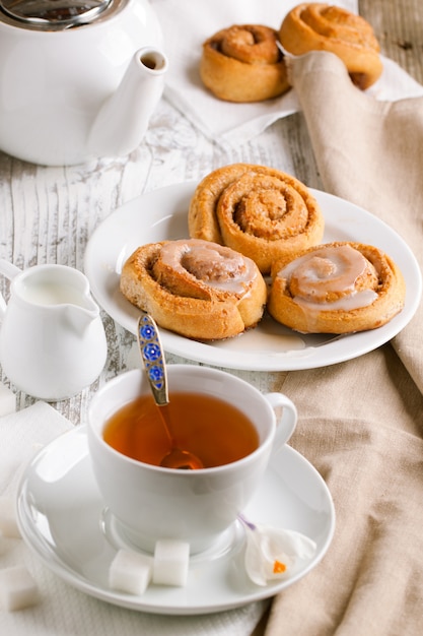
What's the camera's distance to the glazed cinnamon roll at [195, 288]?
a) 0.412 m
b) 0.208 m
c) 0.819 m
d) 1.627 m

c

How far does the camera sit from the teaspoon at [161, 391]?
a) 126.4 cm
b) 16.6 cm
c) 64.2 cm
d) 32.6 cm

c

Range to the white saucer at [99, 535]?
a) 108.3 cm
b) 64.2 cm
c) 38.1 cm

b

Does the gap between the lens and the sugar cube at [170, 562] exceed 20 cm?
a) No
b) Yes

b

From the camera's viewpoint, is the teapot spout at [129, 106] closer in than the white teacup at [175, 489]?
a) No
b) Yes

a

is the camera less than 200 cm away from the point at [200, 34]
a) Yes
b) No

a

